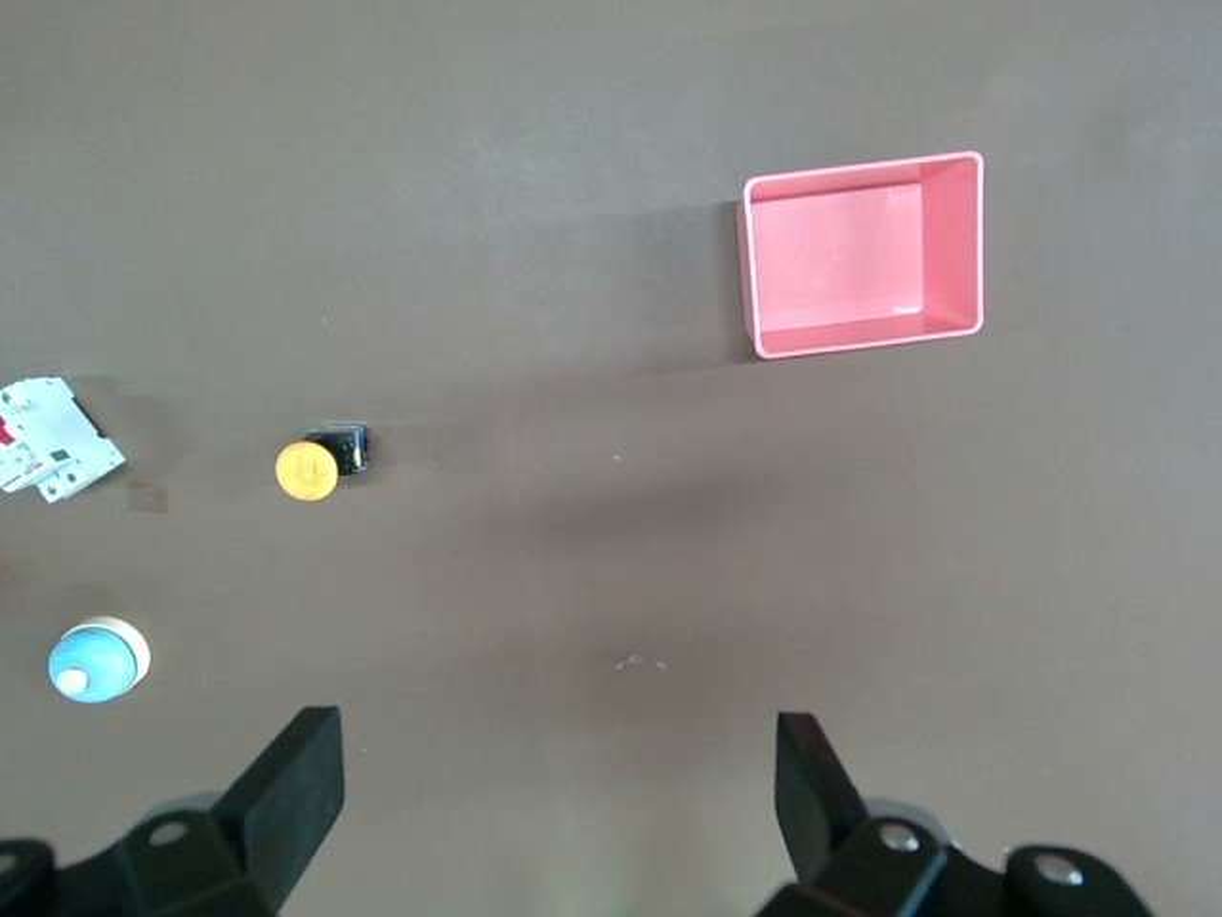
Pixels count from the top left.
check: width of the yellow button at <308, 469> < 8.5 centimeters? Yes.
